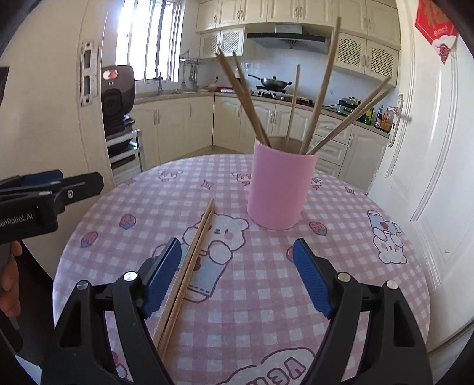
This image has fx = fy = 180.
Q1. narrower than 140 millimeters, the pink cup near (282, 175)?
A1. Yes.

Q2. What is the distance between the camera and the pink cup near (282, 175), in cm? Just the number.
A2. 19.8

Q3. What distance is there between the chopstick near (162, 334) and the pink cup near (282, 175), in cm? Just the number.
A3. 20.0

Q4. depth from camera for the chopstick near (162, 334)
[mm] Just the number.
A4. 111

